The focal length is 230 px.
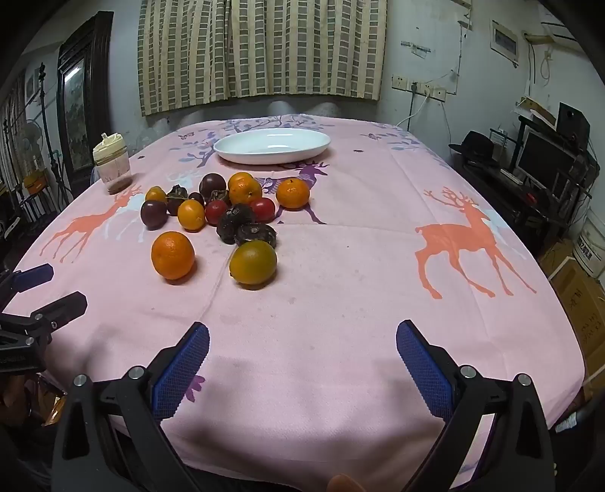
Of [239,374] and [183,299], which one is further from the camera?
[183,299]

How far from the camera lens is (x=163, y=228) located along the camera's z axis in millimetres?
265

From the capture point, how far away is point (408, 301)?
182 mm

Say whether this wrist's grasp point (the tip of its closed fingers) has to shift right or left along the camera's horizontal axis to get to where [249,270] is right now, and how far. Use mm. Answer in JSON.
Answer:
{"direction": "left", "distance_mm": 44}

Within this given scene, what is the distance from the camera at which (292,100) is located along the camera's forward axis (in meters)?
1.07

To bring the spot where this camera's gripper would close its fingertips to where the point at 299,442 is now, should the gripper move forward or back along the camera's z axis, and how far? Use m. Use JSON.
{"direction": "back", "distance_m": 0.027}

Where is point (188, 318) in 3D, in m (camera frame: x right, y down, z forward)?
(-0.093, 0.048, 0.166)

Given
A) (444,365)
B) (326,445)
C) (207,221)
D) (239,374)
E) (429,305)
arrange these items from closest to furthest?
1. (444,365)
2. (326,445)
3. (239,374)
4. (429,305)
5. (207,221)

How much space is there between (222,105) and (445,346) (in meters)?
1.46

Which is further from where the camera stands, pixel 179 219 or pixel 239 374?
pixel 179 219

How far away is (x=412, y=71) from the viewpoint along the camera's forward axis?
34.47 inches

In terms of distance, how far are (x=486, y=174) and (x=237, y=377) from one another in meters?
1.27

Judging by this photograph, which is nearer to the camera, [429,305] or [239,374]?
[239,374]

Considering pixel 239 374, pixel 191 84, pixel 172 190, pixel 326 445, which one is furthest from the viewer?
pixel 191 84

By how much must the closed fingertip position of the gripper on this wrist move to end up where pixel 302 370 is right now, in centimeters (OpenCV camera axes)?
(-0.2, 3.7, 1.0)

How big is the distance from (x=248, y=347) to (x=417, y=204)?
0.30m

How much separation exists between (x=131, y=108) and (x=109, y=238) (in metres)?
1.57

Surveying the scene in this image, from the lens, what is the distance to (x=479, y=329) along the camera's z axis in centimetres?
15.6

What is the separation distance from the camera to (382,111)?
3.497ft

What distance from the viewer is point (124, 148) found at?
346mm

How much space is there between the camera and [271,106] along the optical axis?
43.12 inches

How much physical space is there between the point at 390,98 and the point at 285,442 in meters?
1.43

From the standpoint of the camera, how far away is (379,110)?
1.06 m

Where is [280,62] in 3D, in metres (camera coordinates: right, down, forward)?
(-0.121, -1.025, 0.897)

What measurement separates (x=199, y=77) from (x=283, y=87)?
458 mm

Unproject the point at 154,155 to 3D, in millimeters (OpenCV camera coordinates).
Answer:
(-425, -290, 514)

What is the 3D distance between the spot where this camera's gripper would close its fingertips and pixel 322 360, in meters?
0.04
